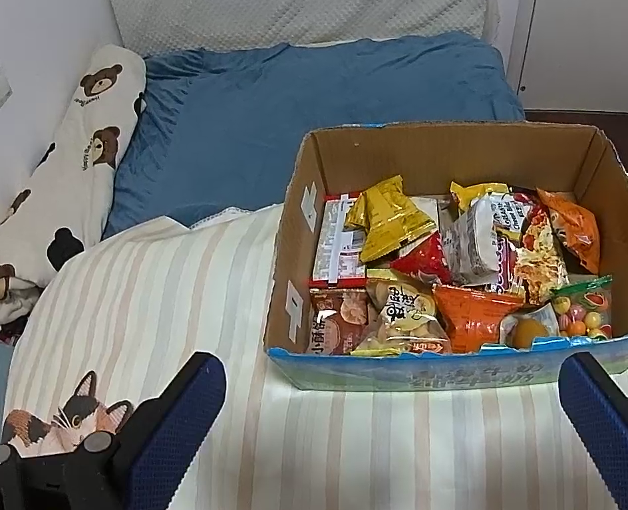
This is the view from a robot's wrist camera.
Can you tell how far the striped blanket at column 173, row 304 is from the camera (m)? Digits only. 0.442
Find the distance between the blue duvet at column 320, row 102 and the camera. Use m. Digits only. 1.202
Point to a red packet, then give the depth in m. column 422, row 260, 0.367 m
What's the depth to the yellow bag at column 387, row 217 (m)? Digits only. 0.398
